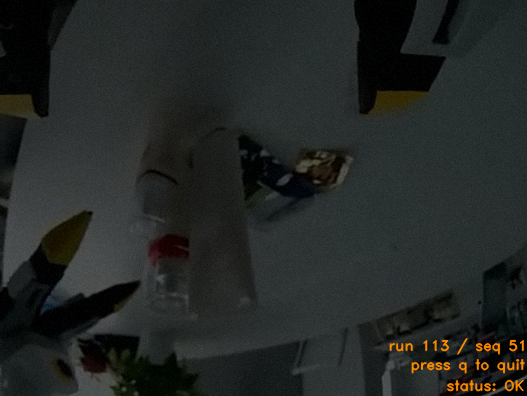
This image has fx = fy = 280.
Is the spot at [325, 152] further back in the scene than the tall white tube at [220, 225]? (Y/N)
Y
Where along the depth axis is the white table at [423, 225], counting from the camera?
17.7 inches
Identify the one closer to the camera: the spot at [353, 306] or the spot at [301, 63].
the spot at [301, 63]
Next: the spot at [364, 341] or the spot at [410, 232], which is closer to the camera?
the spot at [410, 232]
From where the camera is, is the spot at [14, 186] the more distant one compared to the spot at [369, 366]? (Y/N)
N
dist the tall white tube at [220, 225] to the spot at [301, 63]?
6.2 inches
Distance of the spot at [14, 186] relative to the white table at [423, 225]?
26.1 inches
